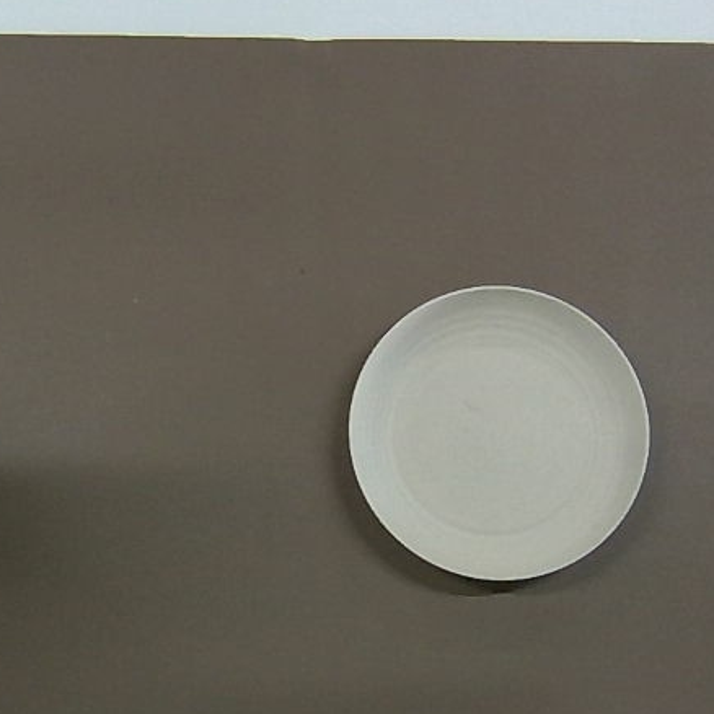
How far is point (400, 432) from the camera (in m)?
0.86
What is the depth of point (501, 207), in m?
0.89
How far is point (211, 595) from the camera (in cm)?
84.8
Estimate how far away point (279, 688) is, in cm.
84.3
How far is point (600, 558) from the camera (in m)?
0.85
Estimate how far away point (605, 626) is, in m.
0.85
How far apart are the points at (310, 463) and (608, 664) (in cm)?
27.3
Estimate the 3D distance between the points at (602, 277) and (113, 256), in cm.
38.6
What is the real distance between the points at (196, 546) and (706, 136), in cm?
52.1
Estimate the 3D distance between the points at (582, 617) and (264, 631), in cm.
24.2
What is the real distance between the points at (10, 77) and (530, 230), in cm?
43.2
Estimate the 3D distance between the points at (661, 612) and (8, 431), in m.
0.52
